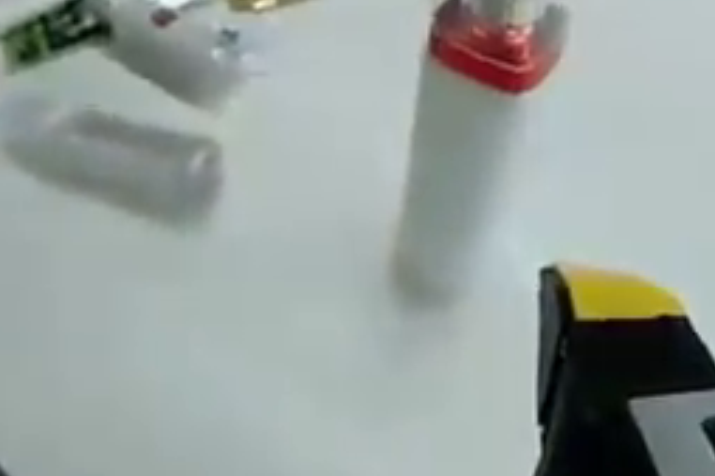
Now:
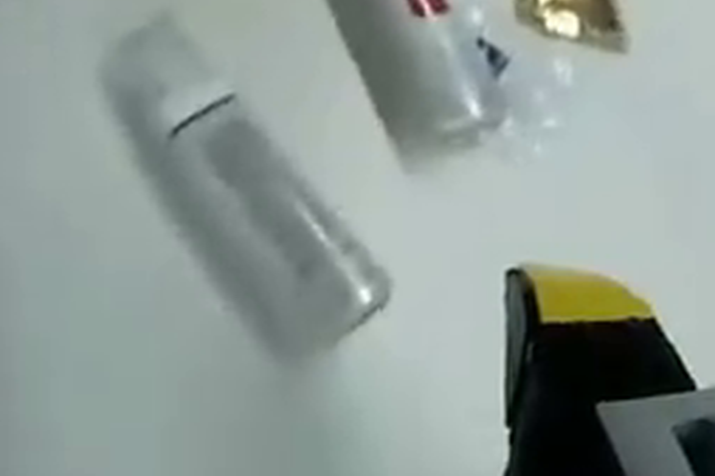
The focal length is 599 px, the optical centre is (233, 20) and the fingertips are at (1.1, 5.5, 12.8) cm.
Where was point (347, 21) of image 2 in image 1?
[130, 63]
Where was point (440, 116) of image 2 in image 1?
[209, 77]
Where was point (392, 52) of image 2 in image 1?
[164, 60]
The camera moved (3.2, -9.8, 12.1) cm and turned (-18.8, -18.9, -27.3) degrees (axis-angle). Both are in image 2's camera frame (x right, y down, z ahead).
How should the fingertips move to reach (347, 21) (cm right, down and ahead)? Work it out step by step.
Same point in image 1: (130, 63)
Lens distortion: small
Corrected for the turn = (130, 63) rotated by (18.8, 18.9, 27.3) degrees = (363, -138)
Parallax in y = -138 - 21 = -159 px
Pixels from centre = -138 - 20 = -158 px
Depth = (focal length * move down - pixels from centre * move ahead) / parallax = (599 * (-9.8) - (-158) * 12.1) / (-159) = (-5870.2 - (-1911.8)) / (-159) = -3958.4 / (-159) = 24.9 cm
Right of the camera = (x - centre x) * depth / focal length = (347 - 233) * 24.9 / 599 = 4.7 cm
Down from the camera = (y - centre y) * depth / focal length = (21 - 20) * 24.9 / 599 = 0.0 cm
Offset = (right, down, depth) - fingertips = (4.7, 0.0, 24.9) - (1.1, 5.5, 12.8) = (3.6, -5.5, 12.1) cm
Is that point where the fingertips would close? no
